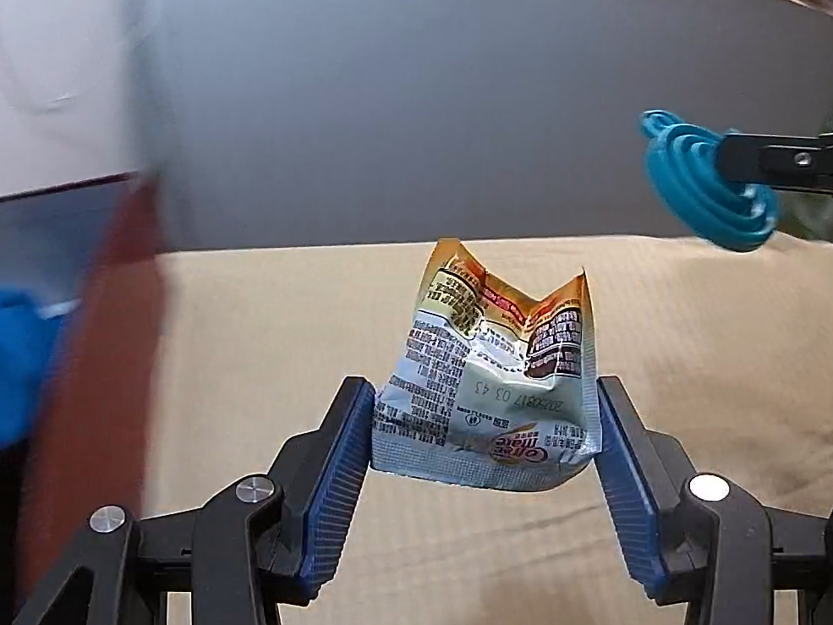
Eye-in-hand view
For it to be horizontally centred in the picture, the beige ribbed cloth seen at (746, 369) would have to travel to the left.
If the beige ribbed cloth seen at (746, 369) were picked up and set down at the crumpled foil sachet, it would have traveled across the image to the left.
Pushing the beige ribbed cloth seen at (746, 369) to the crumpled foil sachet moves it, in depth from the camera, closer
